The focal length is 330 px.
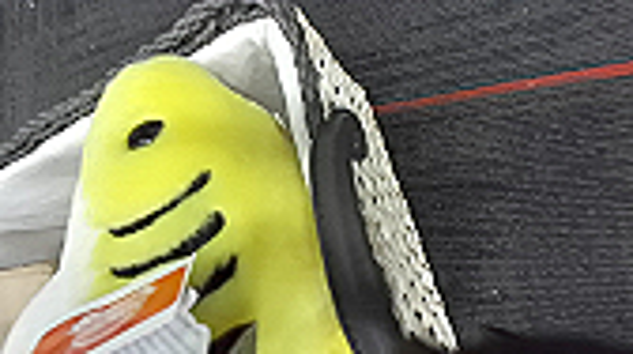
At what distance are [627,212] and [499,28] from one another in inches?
6.49

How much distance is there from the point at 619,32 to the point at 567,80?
0.146ft

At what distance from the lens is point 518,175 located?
25.5 cm

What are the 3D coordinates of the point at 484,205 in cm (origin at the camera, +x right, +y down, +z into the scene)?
(14.2, 2.0, 26.4)

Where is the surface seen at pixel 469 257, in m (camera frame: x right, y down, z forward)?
(0.131, 0.064, 0.267)

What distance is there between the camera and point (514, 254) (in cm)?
25.4

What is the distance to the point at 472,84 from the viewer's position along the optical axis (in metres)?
0.27

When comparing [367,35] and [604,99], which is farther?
[367,35]

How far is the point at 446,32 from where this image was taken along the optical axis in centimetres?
27.8

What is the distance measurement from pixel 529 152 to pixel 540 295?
109 mm

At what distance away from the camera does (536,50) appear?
0.25 m

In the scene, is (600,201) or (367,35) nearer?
(600,201)

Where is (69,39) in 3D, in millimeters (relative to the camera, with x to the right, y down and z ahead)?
(-345, -204, 474)

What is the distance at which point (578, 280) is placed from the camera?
238 millimetres

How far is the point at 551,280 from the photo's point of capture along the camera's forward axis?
244 mm

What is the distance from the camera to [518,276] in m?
0.25

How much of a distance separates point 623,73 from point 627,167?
0.07m

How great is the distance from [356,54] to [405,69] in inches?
1.93

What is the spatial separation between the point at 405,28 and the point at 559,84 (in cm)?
13.0

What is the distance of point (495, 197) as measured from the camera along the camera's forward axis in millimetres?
261
